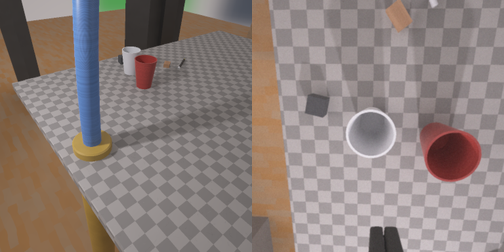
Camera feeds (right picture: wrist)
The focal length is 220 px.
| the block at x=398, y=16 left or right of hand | Right |
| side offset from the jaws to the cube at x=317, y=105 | Left: 3.3 in |
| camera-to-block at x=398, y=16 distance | 12.2 in |
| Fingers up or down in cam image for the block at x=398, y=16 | Up |
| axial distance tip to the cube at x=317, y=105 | 9.8 in |
